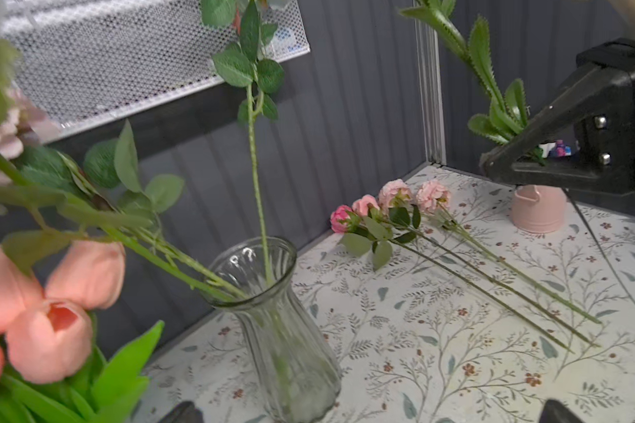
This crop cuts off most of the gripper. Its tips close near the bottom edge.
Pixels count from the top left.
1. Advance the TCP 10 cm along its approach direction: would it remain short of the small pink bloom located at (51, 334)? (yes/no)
No.
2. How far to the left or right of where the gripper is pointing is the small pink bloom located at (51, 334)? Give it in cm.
From here, 16 cm left.
